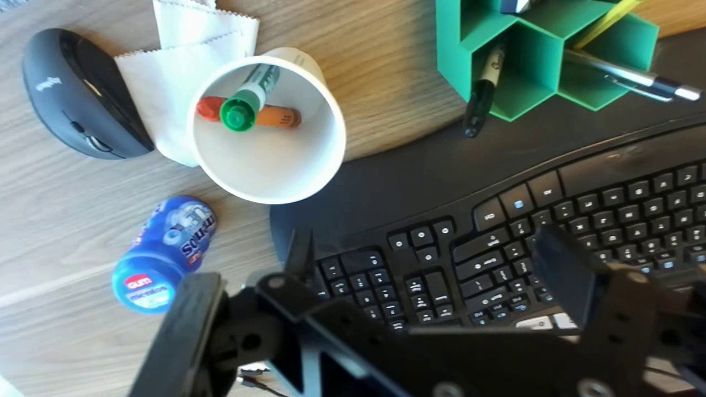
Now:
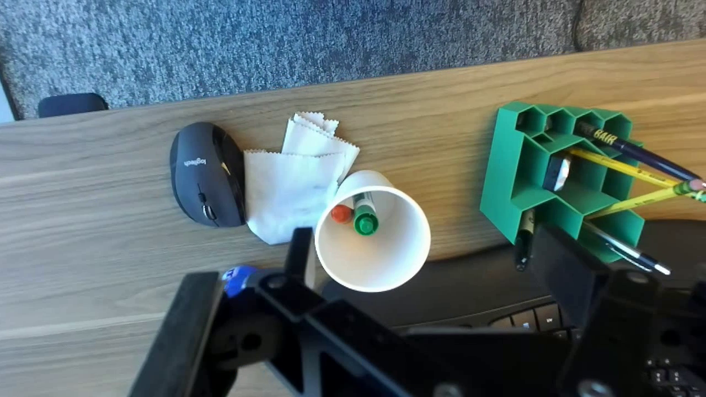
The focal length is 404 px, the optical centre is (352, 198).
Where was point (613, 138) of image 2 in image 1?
out of view
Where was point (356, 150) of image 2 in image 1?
[254, 23]
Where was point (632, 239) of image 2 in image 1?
[643, 60]
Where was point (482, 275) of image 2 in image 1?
[455, 154]
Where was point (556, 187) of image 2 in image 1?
[519, 7]
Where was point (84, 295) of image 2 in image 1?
[26, 260]
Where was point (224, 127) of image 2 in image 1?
[80, 30]
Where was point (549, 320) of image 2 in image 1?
[547, 192]
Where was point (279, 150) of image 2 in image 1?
[158, 45]
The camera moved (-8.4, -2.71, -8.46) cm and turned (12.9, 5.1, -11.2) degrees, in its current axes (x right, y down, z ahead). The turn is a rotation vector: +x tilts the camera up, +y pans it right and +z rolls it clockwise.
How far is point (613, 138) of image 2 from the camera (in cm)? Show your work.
In image 1: out of view, so can't triangulate
Depth by eye ≈ 34.1 cm
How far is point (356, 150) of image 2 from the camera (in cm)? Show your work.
In image 1: (254, 23)
Lens distortion: small
Without the rotation = (254, 23) rotated by (-12.9, -5.1, 11.2) degrees = (250, 102)
Disparity in x = 250 - 356 = -106 px
Pixels from centre = 250 - 352 = -102 px
Depth = (focal length · move right - pixels from centre · move ahead) / disparity = (404 · (-8.4) - (-102) · (-8.46)) / (-106) = (-3393.6 - 862.92) / (-106) = -4256.52 / (-106) = 40.2 cm
